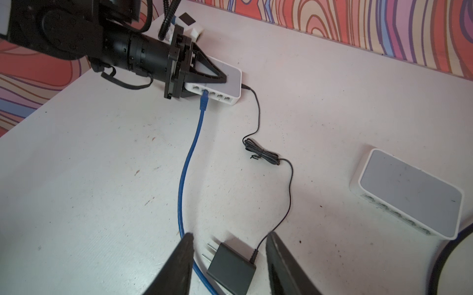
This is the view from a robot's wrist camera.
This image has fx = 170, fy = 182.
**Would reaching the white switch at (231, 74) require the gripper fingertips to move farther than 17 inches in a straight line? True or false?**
False.

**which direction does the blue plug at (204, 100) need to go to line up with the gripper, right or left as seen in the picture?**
right

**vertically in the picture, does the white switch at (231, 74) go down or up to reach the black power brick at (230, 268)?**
down

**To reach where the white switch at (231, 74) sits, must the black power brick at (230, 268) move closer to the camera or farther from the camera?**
farther

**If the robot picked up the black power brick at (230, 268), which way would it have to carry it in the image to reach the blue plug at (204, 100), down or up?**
up

